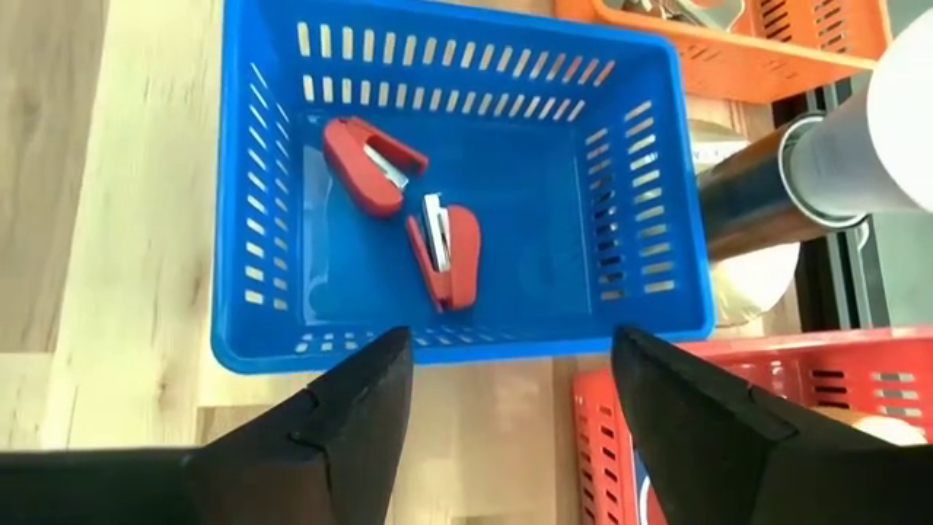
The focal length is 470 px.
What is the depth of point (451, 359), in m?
0.129
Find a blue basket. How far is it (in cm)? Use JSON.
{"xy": [535, 101], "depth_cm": 19.7}
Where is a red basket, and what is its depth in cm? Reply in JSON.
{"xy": [860, 371], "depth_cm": 20.6}
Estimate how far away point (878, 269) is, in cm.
23.8
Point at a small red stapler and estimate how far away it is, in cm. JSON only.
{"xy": [371, 159], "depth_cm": 17.5}
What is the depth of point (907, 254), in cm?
24.8
